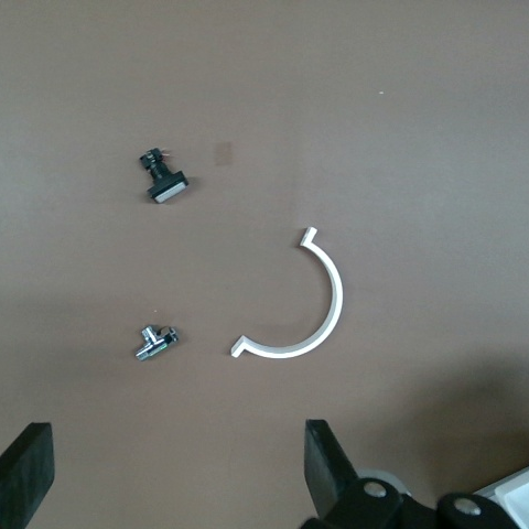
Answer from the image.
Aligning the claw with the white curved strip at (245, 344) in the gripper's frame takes 57 mm to the right and 69 mm down.
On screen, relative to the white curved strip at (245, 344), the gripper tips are lower.
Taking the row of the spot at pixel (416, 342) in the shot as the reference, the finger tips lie below it.
